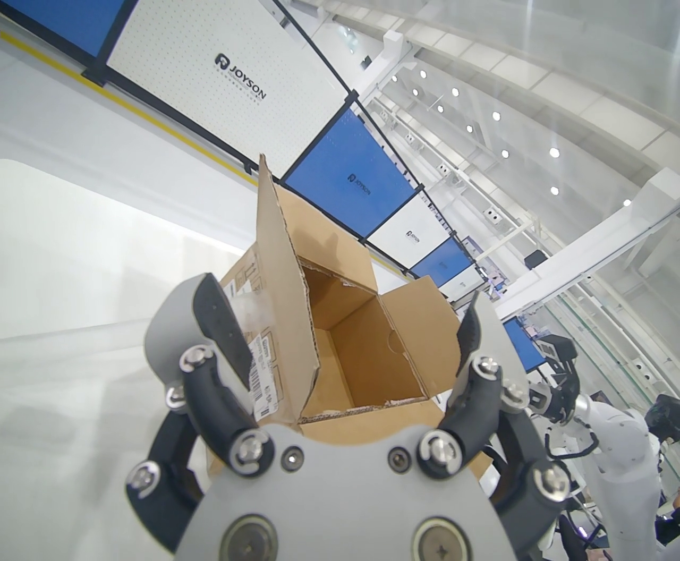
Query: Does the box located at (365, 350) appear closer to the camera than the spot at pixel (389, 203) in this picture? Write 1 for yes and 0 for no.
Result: 1
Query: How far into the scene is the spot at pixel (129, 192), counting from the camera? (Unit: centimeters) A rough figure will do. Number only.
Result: 124
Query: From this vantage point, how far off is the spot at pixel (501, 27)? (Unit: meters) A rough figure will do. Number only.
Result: 4.01
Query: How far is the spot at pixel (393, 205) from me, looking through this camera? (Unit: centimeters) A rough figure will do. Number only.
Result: 326
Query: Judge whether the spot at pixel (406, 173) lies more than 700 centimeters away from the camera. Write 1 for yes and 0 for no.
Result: 0
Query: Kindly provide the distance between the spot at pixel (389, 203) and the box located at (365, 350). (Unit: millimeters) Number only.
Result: 2945
